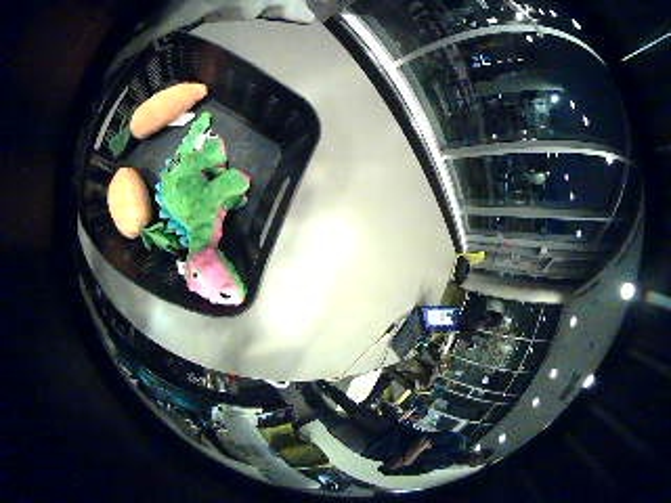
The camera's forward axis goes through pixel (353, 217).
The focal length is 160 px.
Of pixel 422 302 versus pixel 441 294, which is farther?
pixel 441 294

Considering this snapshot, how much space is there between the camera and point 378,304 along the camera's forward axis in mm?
522

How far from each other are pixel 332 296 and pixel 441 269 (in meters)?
0.893

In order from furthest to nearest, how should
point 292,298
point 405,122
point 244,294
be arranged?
point 405,122
point 292,298
point 244,294

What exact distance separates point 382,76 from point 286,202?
1463 mm

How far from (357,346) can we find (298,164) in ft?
2.059

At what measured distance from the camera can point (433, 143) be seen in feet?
5.151

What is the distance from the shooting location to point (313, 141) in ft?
0.659

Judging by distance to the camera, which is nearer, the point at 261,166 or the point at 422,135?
the point at 261,166

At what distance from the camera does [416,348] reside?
802 millimetres

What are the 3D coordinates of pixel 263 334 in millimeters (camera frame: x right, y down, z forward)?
(-208, 281, 264)

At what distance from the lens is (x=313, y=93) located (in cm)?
32.1

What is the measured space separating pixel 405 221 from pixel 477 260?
2.242m

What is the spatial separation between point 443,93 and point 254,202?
11.345 ft

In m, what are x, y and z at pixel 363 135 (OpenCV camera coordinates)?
(0.028, -0.225, 0.437)

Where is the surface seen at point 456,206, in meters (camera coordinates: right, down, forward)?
(1.556, -0.070, 2.140)

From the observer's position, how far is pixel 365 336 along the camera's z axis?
1.600 ft

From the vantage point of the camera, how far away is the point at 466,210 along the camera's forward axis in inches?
92.93

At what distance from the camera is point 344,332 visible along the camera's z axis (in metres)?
0.421

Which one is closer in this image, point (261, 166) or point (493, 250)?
point (261, 166)

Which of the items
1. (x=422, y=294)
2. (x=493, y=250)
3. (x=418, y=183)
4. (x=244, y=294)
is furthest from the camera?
(x=493, y=250)

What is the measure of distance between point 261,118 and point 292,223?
212 mm

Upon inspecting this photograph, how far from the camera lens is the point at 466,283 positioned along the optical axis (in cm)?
372.7
